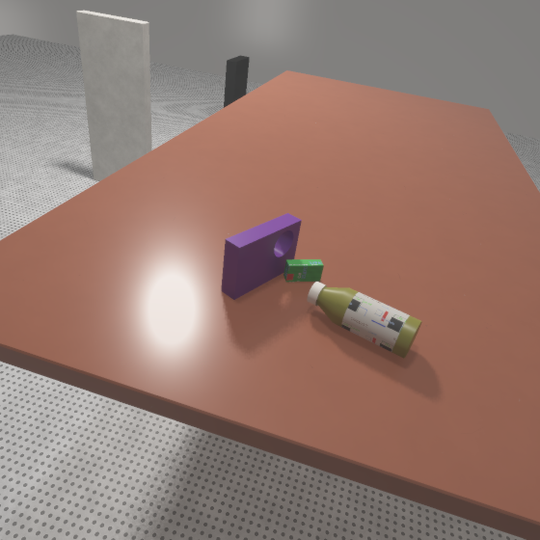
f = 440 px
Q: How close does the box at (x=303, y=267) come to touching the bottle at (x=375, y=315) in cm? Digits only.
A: 4.5
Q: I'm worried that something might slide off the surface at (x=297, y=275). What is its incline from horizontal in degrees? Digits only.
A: 90
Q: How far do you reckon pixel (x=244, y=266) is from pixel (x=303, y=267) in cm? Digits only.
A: 10.0
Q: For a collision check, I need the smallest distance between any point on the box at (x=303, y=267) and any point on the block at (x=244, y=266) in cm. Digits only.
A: 0.5
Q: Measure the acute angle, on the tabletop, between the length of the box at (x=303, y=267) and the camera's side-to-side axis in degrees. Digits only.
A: 12
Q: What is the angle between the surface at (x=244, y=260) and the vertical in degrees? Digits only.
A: 0
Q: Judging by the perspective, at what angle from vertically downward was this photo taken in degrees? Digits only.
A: 56
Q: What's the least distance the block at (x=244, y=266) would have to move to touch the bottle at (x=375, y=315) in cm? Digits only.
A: 7.2
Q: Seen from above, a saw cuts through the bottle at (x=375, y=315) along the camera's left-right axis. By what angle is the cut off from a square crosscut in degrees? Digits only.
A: 62
